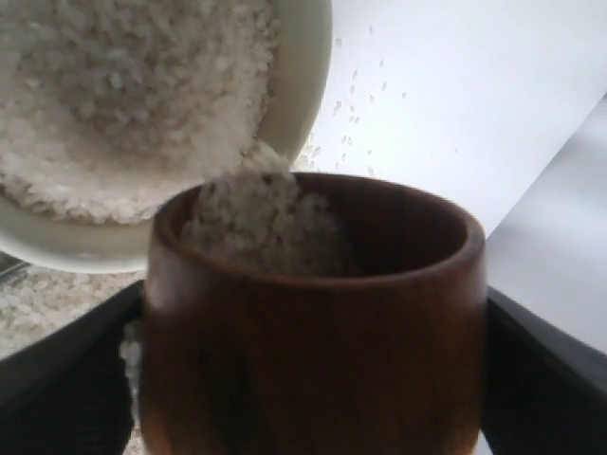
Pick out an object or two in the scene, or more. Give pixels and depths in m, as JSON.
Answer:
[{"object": "rice", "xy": [257, 223], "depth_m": 0.121}, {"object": "wooden cup", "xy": [313, 323], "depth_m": 0.068}, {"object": "white bowl", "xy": [305, 85], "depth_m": 0.183}]

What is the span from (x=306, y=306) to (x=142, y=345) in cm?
4.1

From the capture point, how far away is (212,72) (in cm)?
16.1

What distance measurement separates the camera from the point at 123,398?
93 millimetres

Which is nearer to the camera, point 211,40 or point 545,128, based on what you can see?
point 211,40

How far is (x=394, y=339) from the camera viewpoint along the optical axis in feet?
0.235

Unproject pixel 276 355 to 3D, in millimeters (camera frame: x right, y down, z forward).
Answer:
(-4, 22, 69)

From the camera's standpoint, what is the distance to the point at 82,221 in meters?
0.152

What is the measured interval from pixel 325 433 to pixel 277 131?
135 mm

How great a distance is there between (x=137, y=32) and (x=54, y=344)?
9.3cm

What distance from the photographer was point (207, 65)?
0.518 feet

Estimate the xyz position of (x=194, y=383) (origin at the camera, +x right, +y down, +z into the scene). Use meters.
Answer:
(-0.017, 0.028, 0.075)

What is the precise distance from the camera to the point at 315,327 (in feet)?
0.224

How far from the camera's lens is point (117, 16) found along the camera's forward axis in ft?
0.428

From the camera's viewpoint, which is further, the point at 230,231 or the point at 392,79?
the point at 392,79

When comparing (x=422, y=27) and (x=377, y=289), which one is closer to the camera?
(x=377, y=289)

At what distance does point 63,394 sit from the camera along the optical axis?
74 millimetres

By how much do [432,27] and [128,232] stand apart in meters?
0.244
